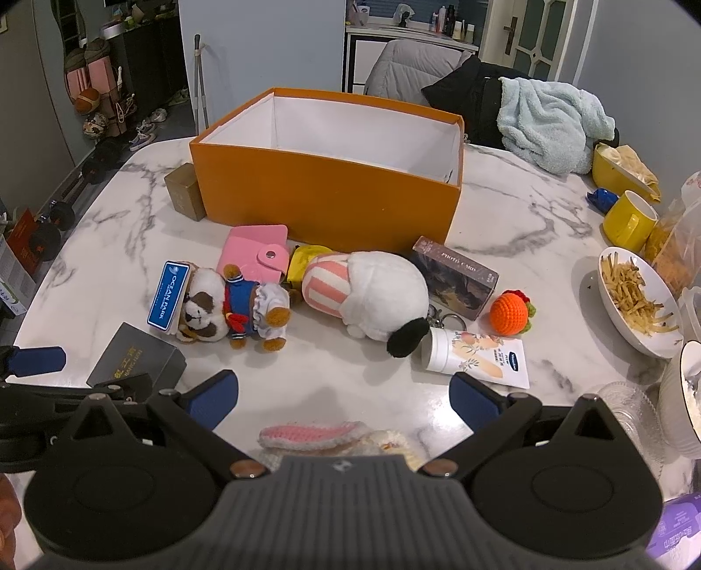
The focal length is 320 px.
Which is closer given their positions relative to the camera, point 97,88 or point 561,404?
point 561,404

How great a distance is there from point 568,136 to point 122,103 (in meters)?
2.949

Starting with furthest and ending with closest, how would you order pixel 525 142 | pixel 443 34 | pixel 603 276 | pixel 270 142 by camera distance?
1. pixel 443 34
2. pixel 525 142
3. pixel 270 142
4. pixel 603 276

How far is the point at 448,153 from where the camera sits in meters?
0.444

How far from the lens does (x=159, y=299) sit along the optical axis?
0.846 feet

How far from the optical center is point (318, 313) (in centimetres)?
32.5

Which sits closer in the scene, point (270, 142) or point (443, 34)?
point (270, 142)

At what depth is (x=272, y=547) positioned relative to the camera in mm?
36

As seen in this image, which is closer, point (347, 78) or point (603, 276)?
point (603, 276)

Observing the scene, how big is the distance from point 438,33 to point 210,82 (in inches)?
59.48

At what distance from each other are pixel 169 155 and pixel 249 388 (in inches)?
19.60

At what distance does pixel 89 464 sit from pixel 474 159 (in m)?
0.653

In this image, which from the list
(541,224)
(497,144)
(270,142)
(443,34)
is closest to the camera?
(541,224)

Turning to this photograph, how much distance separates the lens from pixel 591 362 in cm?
29.7

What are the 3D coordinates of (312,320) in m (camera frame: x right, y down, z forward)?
(-0.031, 0.024, 0.319)

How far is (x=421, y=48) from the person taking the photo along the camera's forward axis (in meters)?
0.751

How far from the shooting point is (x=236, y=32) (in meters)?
1.283

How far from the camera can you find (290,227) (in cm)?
36.9

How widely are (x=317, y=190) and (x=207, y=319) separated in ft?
0.534

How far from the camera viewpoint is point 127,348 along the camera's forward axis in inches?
9.76

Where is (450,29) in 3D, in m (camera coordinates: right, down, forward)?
(0.703, -1.775, 1.572)

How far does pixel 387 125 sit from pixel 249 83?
1.605 m

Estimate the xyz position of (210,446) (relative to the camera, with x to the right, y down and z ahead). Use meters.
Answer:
(-0.029, 0.033, 0.062)
